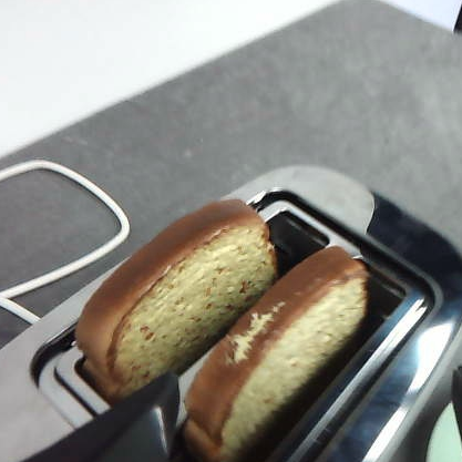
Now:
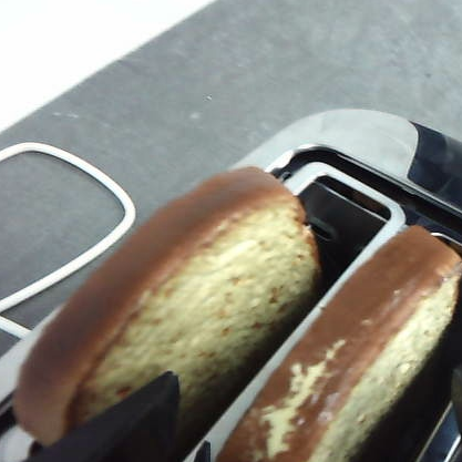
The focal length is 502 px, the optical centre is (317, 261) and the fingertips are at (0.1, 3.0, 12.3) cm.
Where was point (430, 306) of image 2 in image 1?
[341, 294]
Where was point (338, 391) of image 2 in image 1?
[278, 329]
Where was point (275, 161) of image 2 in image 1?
[253, 197]
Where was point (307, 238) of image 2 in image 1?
[269, 250]
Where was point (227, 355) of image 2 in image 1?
[208, 323]
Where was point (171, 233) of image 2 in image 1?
[185, 232]
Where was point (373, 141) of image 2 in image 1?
[324, 191]
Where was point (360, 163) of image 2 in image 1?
[312, 205]
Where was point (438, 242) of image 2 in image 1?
[349, 257]
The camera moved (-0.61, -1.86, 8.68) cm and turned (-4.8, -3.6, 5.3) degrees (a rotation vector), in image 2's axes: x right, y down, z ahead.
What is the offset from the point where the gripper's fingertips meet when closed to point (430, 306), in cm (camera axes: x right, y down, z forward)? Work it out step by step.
In image 1: (341, 294)
Lens distortion: small
Corrected for the turn = (341, 294) rotated by (4.8, 3.6, -5.3) degrees = (374, 248)
Parallax in y = 248 − 306 = -58 px
Pixels from centre = 248 − 261 = -13 px
Depth = (focal length × move down − pixels from centre × move ahead) ÷ parallax = (502 × (-1.86) − (-13) × 8.68) ÷ (-58) = (-933.72 − (-112.84)) ÷ (-58) = -820.88 ÷ (-58) = 14.2 cm
Right of the camera = (x − centre x) × depth ÷ focal length = (430 − 317) × 14.2 ÷ 502 = 3.2 cm
Down from the camera = (y − centre y) × depth ÷ focal length = (306 − 261) × 14.2 ÷ 502 = 1.3 cm
Offset = (right, down, depth) − fingertips = (3.2, 1.3, 14.2) − (0.1, 3.0, 12.3) = (3.1, -1.7, 1.9) cm
Is that point where the fingertips would close? no
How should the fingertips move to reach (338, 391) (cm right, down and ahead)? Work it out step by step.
In image 1: (278, 329)
Lens distortion: small
Corrected for the turn = (278, 329) rotated by (4.8, 3.6, -5.3) degrees = (314, 288)
Parallax in y = 288 − 391 = -103 px
Pixels from centre = 288 − 261 = 27 px
Depth = (focal length × move down − pixels from centre × move ahead) ÷ parallax = (502 × (-1.86) − 27 × 8.68) ÷ (-103) = (-933.72 − 234.36) ÷ (-103) = -1168.08 ÷ (-103) = 11.3 cm
Right of the camera = (x − centre x) × depth ÷ focal length = (338 − 317) × 11.3 ÷ 502 = 0.5 cm
Down from the camera = (y − centre y) × depth ÷ focal length = (391 − 261) × 11.3 ÷ 502 = 2.9 cm
Offset = (right, down, depth) − fingertips = (0.5, 2.9, 11.3) − (0.1, 3.0, 12.3) = (0.4, -0.1, -1.0) cm
Is that point where the fingertips would close? yes
